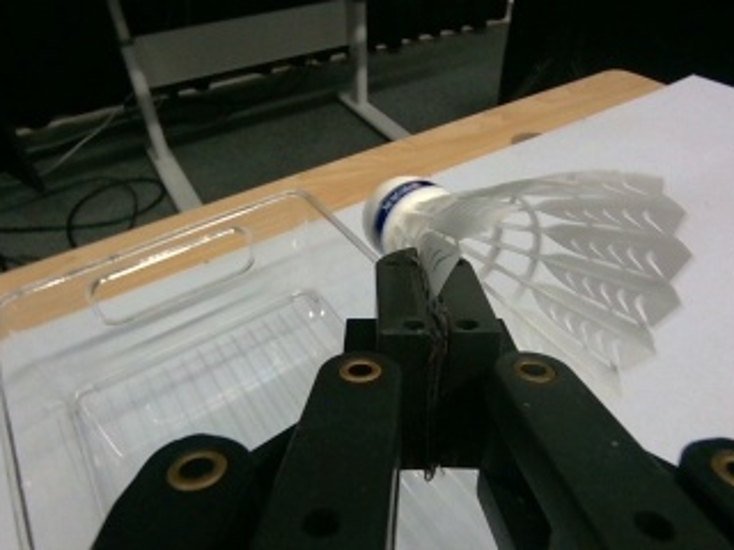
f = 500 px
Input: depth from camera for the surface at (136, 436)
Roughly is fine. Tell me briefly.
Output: Roughly 0.25 m.
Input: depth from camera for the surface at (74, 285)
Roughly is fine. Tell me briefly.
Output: Roughly 0.23 m.
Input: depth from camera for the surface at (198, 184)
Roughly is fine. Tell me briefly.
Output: Roughly 1.58 m.
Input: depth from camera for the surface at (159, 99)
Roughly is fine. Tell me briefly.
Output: Roughly 1.97 m.
